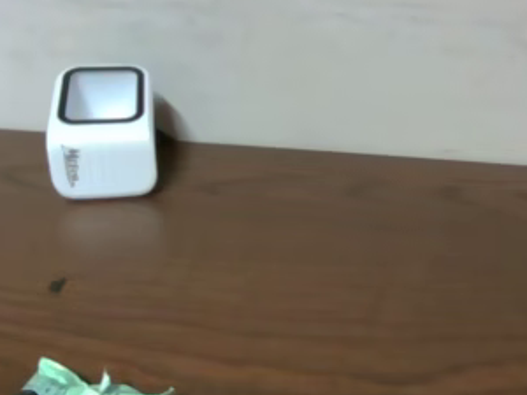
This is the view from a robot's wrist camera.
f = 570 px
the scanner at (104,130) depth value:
48 cm.
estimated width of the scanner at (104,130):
9 cm.
